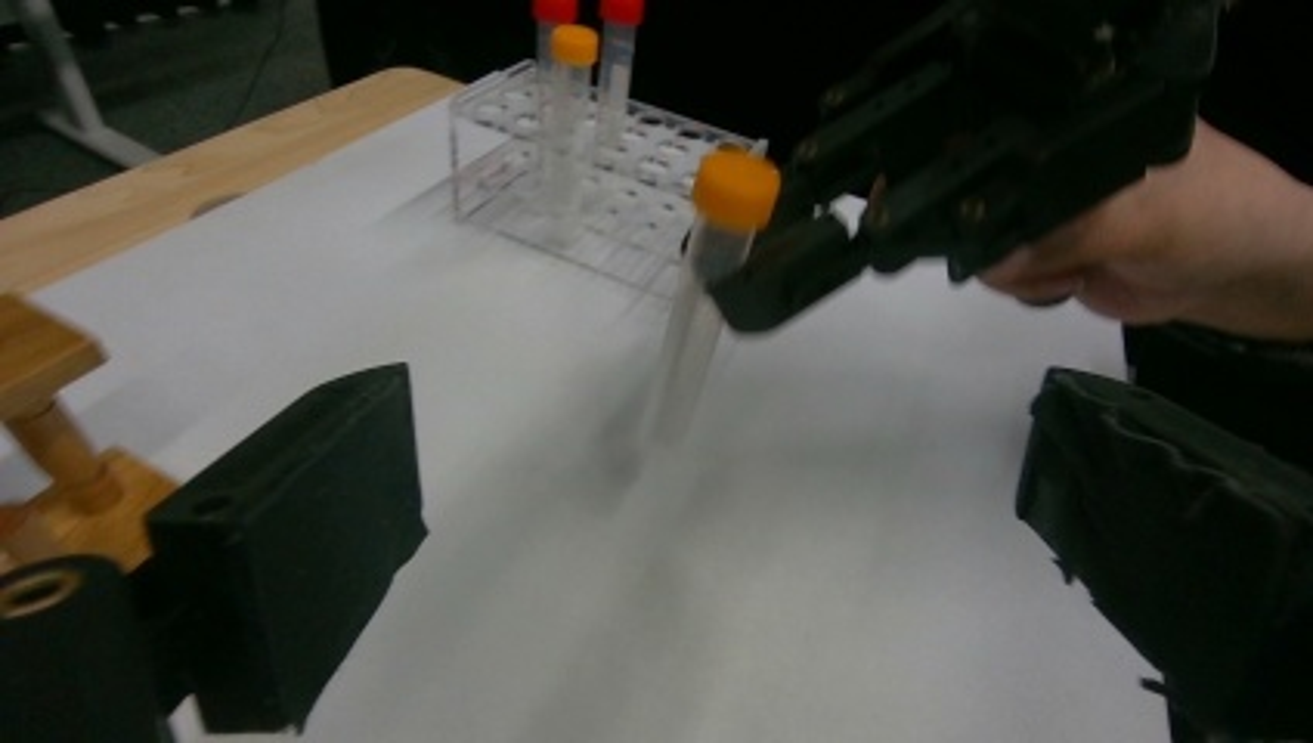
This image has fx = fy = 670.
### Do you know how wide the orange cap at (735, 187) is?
1.9 centimetres.

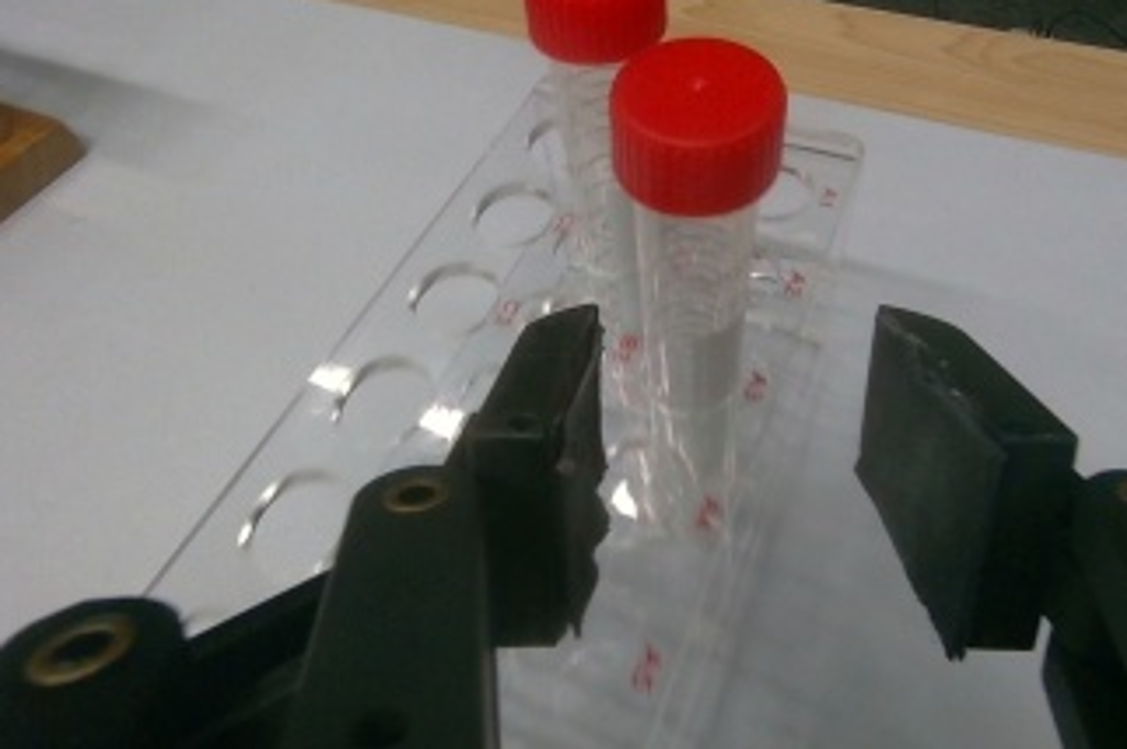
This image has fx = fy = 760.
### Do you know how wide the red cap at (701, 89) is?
1.9 centimetres.

